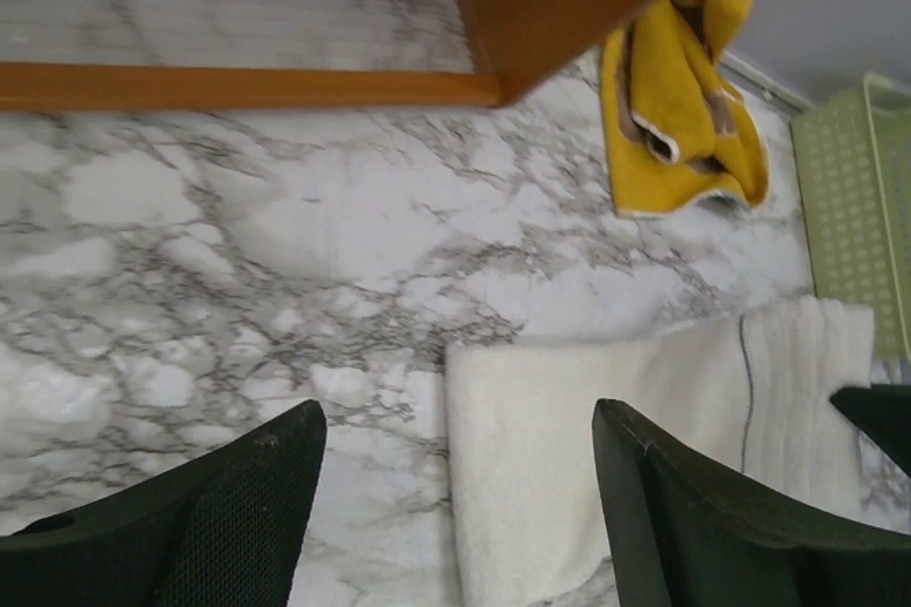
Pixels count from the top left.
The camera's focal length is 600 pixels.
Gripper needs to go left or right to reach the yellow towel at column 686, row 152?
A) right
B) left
A
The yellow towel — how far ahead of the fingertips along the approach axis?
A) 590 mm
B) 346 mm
B
